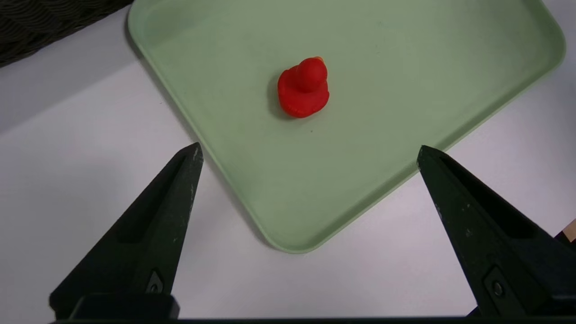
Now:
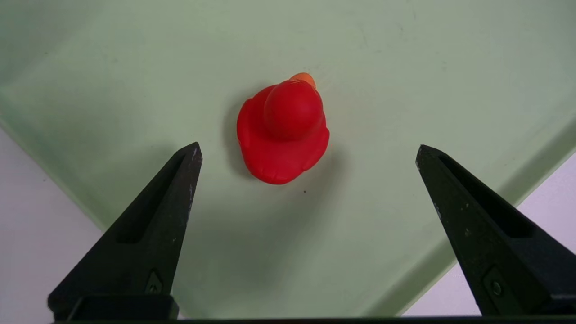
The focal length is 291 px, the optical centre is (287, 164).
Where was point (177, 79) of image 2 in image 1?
[245, 58]
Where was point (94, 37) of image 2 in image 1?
[202, 30]
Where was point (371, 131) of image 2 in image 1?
[354, 101]
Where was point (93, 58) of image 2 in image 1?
[199, 41]
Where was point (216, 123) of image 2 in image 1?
[264, 85]
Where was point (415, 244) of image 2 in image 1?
[377, 173]
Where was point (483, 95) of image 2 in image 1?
[422, 90]
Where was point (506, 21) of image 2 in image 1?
[437, 50]
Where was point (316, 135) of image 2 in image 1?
[321, 92]
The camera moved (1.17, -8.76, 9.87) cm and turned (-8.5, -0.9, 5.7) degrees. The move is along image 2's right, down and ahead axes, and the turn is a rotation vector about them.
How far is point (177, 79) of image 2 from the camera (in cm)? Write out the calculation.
Match in image 1: (245, 58)
Lens distortion: small
With the camera's turn undone = (245, 58) rotated by (8.5, 0.9, -5.7) degrees = (234, 11)
Disparity in y = 11 − 79 = -68 px
Pixels from centre = 11 − 164 = -153 px
Depth = (focal length × move down − pixels from centre × move ahead) / disparity = (291 × (-8.76) − (-153) × 9.87) / (-68) = (-2549.16 − (-1510.11)) / (-68) = -1039.05 / (-68) = 15.3 cm
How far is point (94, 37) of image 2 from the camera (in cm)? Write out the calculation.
Match in image 1: (202, 30)
Lens distortion: small
With the camera's turn undone = (202, 30) rotated by (8.5, 0.9, -5.7) degrees = (184, -16)
Disparity in x = 184 − 94 = 90 px
Pixels from centre = 184 − 287 = -103 px
Depth = (focal length × move right − pixels from centre × move ahead) / disparity = (291 × 1.17 − (-103) × 9.87) / 90 = (340.47 − (-1016.61)) / 90 = 1357.08 / 90 = 15.1 cm
